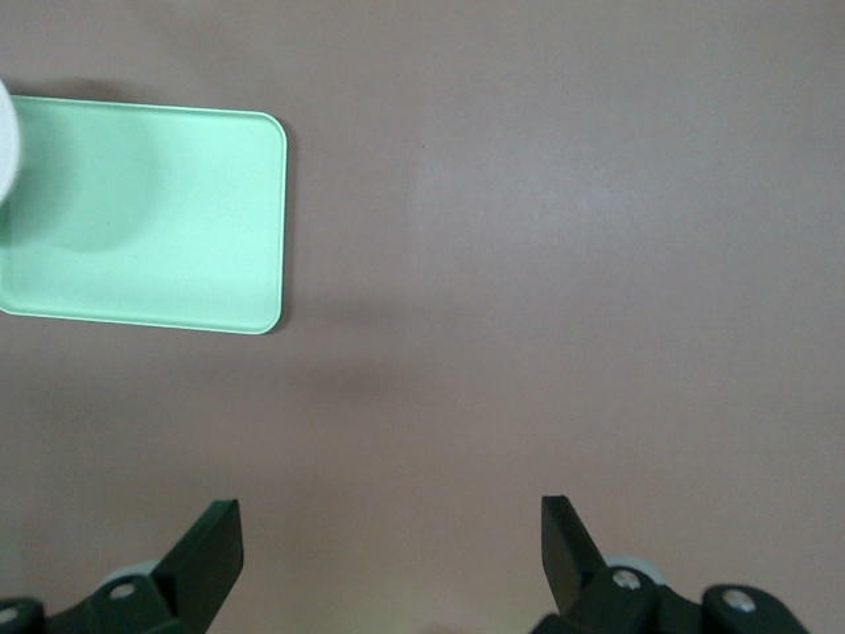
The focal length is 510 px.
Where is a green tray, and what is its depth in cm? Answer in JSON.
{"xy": [141, 214], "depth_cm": 62.8}
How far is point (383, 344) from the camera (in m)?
0.643
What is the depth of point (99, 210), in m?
0.630
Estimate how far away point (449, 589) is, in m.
0.695
